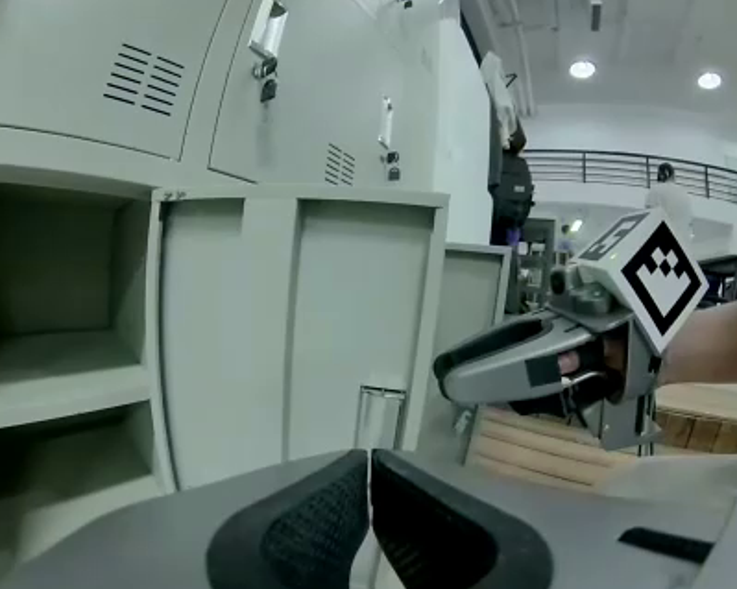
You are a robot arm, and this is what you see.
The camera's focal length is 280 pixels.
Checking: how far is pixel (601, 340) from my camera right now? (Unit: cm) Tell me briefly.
It's about 16.0 cm away.
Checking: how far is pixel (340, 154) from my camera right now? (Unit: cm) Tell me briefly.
It's about 44.3 cm away.
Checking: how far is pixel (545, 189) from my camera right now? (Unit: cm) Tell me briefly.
It's about 603.8 cm away.
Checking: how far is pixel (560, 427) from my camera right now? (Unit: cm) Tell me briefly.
It's about 57.7 cm away.
